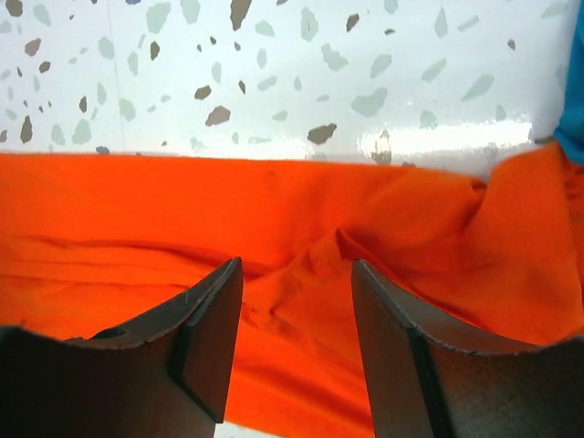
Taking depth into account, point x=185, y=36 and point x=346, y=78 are 0.121 meters apart.
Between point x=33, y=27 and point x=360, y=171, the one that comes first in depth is point x=360, y=171.
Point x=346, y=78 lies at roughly 0.218 meters from the camera.
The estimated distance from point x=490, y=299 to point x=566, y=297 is 0.031 meters.
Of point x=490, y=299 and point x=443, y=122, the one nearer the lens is point x=490, y=299.
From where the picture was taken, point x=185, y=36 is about 0.250 meters away.
